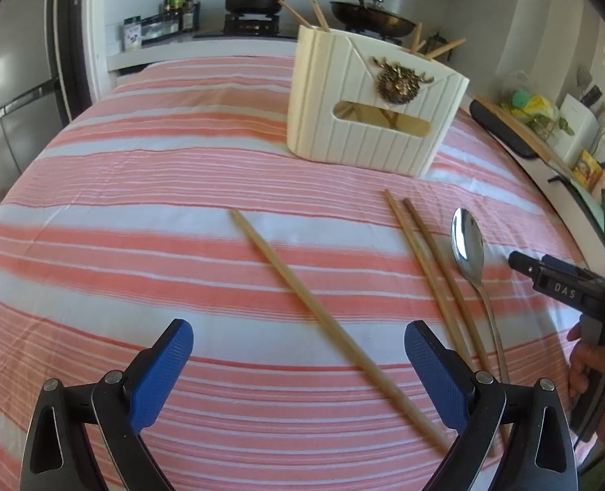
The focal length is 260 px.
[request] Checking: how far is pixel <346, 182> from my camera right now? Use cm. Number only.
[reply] 22.2
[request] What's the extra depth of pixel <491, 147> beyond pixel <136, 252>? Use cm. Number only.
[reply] 26.4
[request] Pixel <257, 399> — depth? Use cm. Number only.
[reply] 10.8
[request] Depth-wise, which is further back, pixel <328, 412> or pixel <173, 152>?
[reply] pixel <173, 152>
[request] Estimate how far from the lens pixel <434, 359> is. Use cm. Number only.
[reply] 7.8
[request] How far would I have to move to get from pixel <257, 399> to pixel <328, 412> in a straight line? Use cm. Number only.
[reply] 3.5
